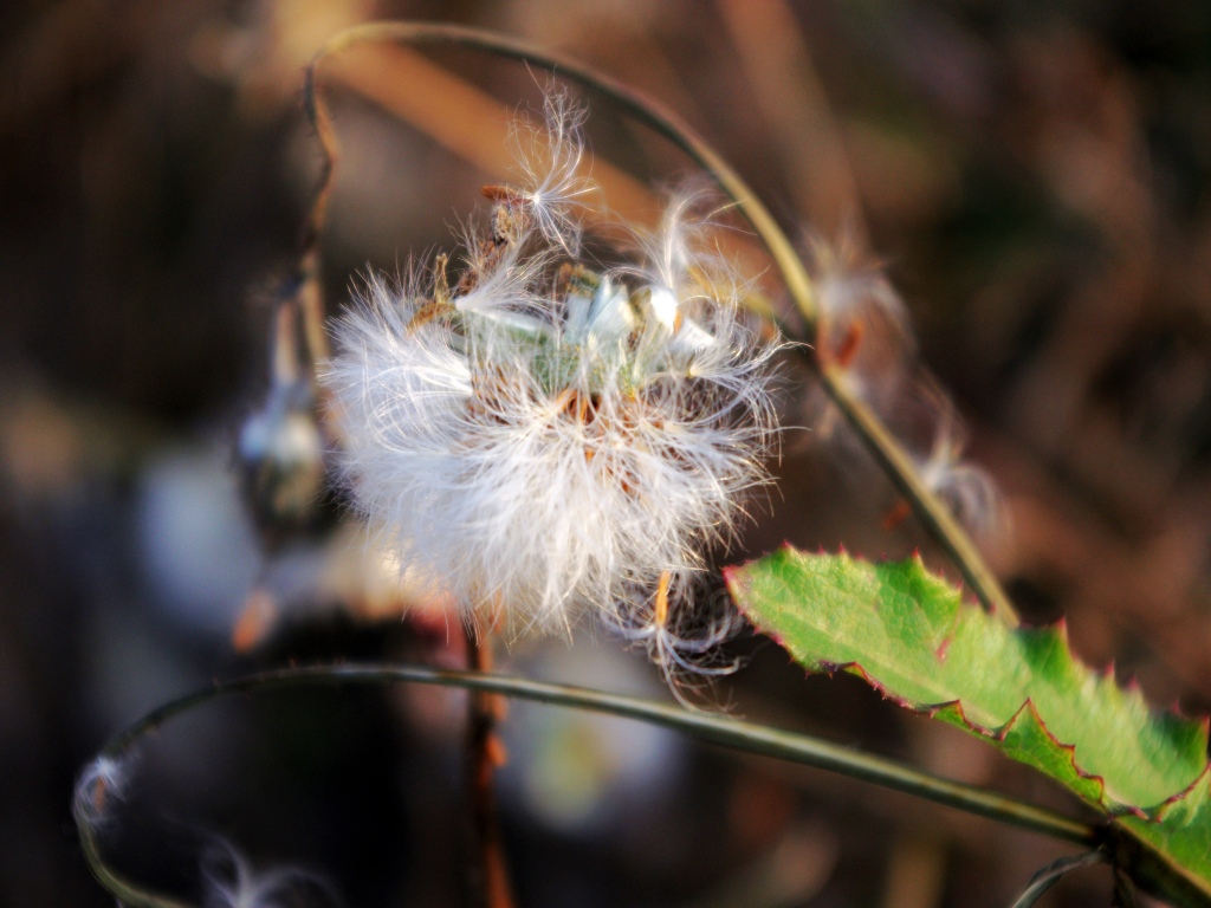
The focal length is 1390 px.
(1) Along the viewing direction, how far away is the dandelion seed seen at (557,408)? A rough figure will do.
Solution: around 0.08 m
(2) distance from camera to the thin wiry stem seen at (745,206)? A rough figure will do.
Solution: around 0.10 m
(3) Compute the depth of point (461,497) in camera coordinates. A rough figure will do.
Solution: around 0.08 m
